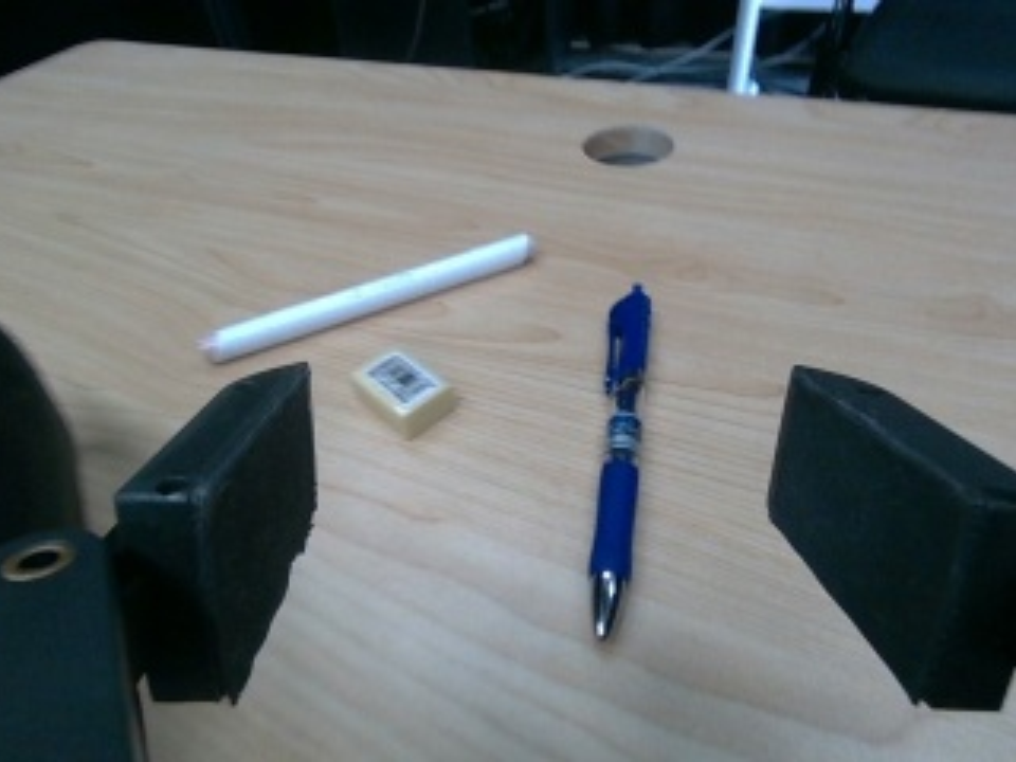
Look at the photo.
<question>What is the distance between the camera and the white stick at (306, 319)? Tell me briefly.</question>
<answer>Depth: 281 mm.</answer>
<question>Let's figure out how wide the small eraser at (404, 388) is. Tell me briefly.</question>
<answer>22 mm</answer>
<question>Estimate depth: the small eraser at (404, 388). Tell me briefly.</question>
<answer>About 239 mm.</answer>
